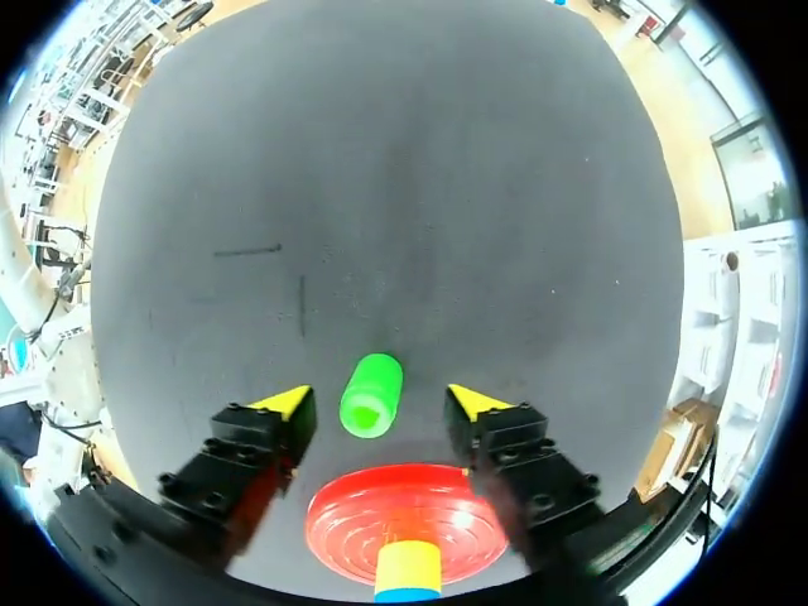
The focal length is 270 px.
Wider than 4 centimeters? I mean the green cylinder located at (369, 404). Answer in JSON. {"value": false}
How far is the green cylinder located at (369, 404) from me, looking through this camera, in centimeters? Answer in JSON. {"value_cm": 10.0}
